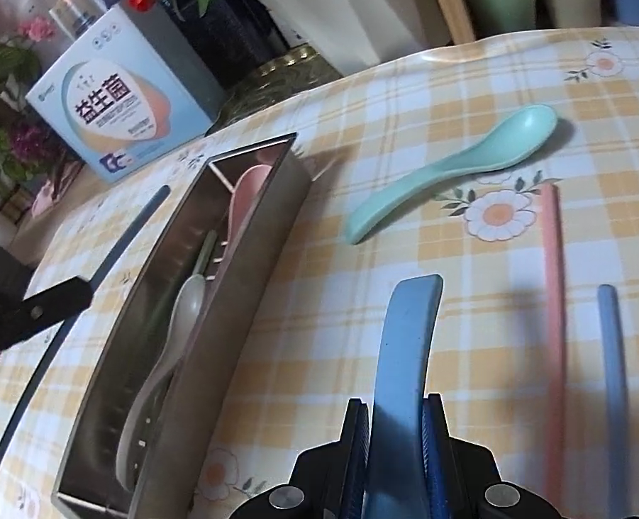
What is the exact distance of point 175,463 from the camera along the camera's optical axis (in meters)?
0.201

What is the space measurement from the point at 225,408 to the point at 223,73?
547 mm

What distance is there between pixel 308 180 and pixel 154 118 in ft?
1.249

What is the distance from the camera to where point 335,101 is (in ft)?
1.249

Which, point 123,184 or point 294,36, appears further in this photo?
point 294,36

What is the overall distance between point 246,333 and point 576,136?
0.776ft

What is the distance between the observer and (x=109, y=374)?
26.0 cm

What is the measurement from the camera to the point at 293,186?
0.304 metres

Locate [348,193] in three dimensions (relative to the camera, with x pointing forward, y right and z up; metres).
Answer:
(0.296, 0.019, 0.045)

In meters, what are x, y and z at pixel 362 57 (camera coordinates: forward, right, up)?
(0.389, 0.034, 0.195)

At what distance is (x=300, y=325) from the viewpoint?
0.801ft

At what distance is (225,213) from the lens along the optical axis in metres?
0.357

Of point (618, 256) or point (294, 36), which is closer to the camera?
point (618, 256)

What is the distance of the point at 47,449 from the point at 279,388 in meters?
0.264

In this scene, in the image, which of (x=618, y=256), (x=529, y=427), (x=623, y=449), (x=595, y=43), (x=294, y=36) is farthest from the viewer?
(x=294, y=36)

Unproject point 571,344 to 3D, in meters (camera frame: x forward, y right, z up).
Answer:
(0.161, 0.106, -0.034)

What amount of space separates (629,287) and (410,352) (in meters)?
0.122

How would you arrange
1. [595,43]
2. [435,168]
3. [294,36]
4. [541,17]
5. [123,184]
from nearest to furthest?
[435,168]
[595,43]
[541,17]
[123,184]
[294,36]

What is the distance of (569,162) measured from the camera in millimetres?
221

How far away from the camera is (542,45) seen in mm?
293

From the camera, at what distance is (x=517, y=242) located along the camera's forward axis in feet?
0.675

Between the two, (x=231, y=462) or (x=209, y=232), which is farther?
(x=209, y=232)

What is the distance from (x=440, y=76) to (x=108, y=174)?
587 mm
